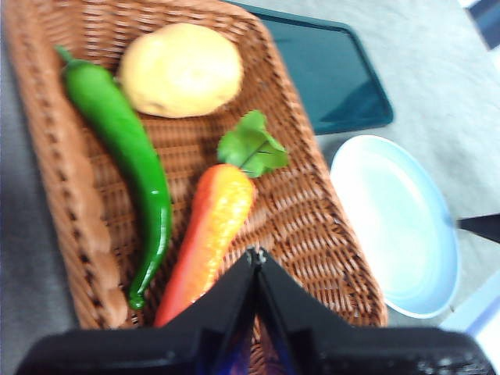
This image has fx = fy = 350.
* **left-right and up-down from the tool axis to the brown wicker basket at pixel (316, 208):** right: 4.8 centimetres, down: 4.2 centimetres
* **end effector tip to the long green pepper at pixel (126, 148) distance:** 13.3 centimetres
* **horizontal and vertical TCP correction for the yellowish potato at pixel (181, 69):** left: 4.9 centimetres, up: 6.2 centimetres
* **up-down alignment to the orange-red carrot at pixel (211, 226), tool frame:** down: 3.3 centimetres
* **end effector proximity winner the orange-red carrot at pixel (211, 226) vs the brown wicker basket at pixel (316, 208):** the orange-red carrot
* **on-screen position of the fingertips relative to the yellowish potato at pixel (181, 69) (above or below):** below
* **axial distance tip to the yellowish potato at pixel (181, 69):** 13.4 centimetres
